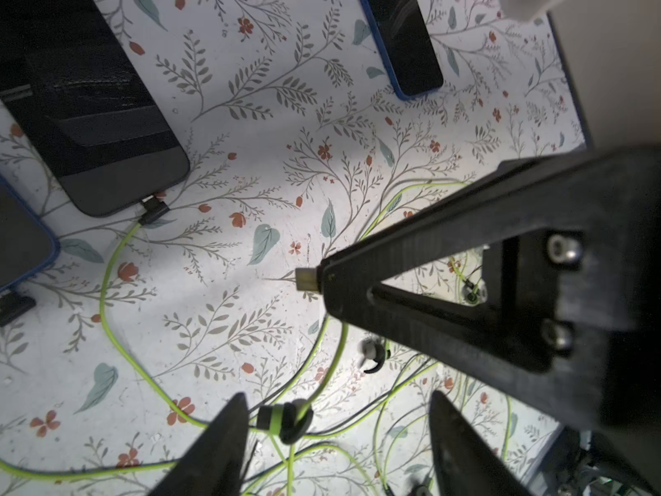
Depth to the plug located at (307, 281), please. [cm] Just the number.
9.4
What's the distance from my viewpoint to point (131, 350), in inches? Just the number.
7.2
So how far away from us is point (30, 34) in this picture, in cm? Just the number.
17.2
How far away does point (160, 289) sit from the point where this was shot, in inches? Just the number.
7.5
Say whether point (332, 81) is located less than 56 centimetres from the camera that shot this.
Yes.
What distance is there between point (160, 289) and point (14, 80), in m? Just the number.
0.140
